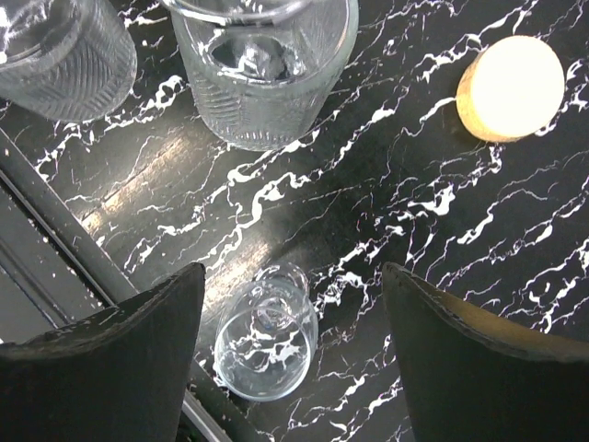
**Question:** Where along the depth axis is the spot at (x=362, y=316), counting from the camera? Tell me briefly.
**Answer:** It's roughly 43.1 cm from the lens.

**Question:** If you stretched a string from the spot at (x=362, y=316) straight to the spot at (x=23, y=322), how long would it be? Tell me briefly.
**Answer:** Just about 40.5 cm.

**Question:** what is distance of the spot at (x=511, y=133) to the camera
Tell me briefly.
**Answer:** 38.7 cm from the camera.

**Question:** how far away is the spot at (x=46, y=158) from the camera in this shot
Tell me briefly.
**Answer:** Maybe 42.4 cm.

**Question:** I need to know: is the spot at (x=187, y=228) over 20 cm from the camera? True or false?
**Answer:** true

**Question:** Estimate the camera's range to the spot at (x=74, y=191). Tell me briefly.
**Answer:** Its depth is about 42.6 cm.

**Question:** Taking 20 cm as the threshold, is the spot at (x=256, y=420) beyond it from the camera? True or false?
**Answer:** true

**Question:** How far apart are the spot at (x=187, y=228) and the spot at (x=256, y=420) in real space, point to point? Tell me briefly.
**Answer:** They're about 24.7 cm apart.

